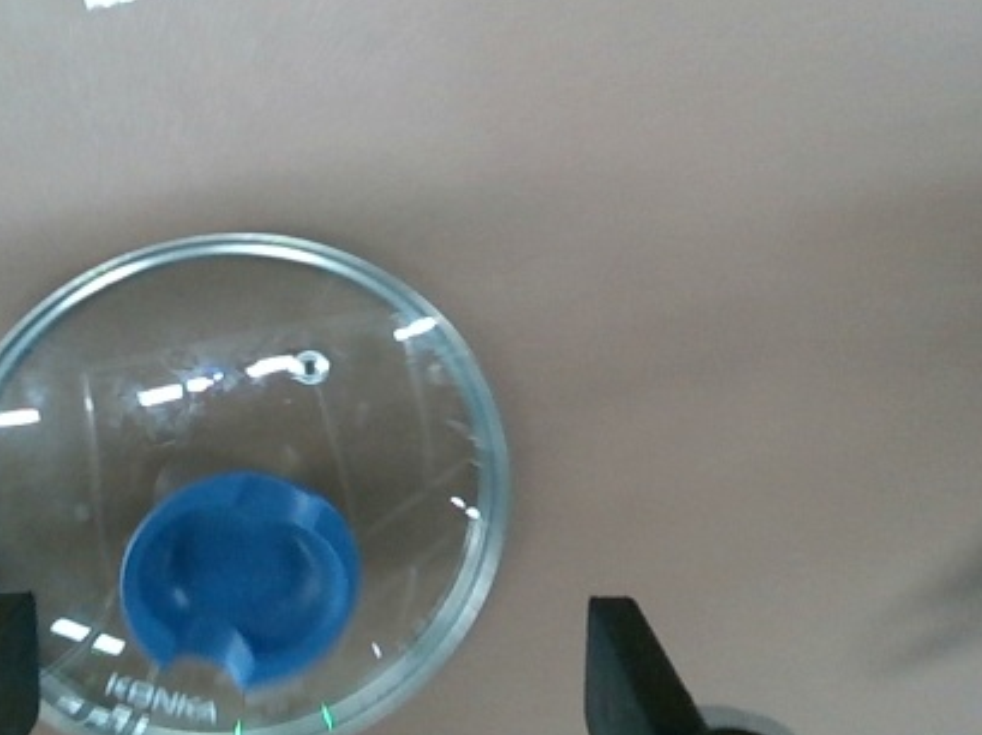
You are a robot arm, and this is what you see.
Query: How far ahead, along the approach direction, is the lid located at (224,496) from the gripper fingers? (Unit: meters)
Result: Approximately 0.088 meters.
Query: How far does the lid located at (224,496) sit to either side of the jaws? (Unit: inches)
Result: Best guess: 1.2 inches to the left.
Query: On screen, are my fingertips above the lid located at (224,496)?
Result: No.
